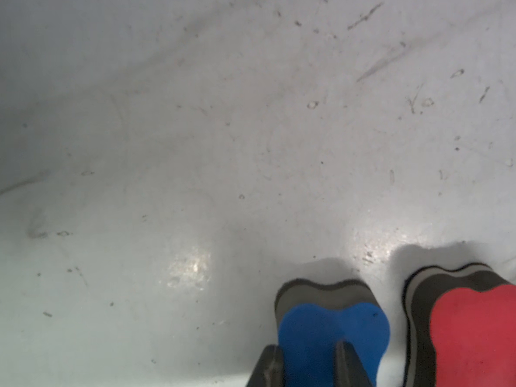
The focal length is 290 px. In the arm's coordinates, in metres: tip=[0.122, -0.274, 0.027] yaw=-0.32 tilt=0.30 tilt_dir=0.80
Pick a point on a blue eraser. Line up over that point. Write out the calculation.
Blue eraser: pixel (324, 324)
Spot straight below the gripper: (300, 355)
Gap right in the image ≈ 0.006 m
Gap up in the image ≈ 0.015 m
Image right, in the arm's axes = (cos(yaw), sin(yaw)) = (cos(-0.32), sin(-0.32)) = (0.949, -0.315)
Image up, in the arm's axes = (-sin(yaw), cos(yaw)) = (0.315, 0.949)
Move = gap right × image right + gap up × image up = 0.006 × (0.949, -0.315) + 0.015 × (0.315, 0.949) = (0.010, 0.012) m
Goal = tip + move = (0.122, -0.274) + (0.010, 0.012) = (0.132, -0.262) m
Length of the move = √(0.010² + 0.012²) = 0.016 m
Lined up to begin with (within 0.02 m)? 0.016 < 0.02, so yes
